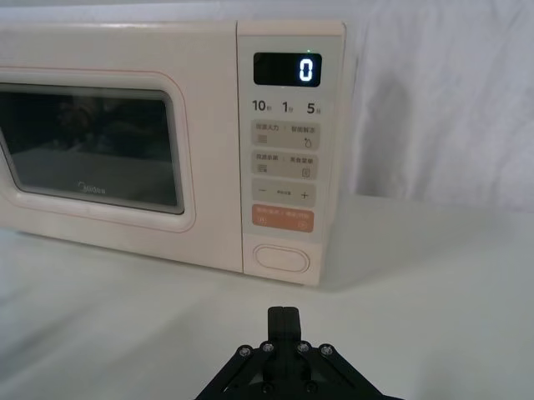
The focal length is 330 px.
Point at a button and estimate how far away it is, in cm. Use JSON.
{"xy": [277, 257], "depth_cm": 33.3}
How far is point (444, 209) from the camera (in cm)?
52.6
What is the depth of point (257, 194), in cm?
30.7
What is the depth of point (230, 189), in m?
0.31
